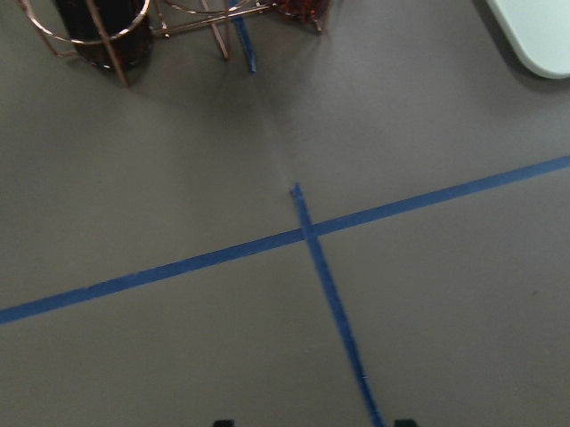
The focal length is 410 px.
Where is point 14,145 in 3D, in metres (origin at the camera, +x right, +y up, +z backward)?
(-0.215, 0.056, -0.328)

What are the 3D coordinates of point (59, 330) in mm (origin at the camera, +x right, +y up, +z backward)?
(-159, -80, -290)

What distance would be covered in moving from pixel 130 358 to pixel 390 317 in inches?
7.48

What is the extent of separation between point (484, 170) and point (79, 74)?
355 mm

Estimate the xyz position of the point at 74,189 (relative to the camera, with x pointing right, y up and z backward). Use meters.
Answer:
(-0.164, 0.020, -0.321)

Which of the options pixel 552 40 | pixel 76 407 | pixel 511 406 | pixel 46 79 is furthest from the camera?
pixel 552 40

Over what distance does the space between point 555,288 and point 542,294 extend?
1.2 cm

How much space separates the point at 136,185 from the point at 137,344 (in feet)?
0.396

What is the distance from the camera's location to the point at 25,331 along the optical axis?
0.945 feet

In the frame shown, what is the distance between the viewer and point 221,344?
296 mm

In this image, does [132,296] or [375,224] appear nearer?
[132,296]

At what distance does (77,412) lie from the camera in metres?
0.276

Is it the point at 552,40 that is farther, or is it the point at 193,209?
the point at 552,40

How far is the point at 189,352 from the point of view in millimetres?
293

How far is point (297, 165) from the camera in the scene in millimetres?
343

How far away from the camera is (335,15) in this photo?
0.394 m

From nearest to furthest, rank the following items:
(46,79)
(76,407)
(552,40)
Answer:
(76,407) < (46,79) < (552,40)

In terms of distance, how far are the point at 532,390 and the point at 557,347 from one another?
0.039 metres

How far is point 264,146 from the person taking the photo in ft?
1.135

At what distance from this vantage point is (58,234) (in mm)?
310

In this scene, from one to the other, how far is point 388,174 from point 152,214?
194 millimetres

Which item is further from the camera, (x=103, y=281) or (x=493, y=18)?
(x=493, y=18)

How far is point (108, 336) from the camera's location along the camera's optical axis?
11.48 inches
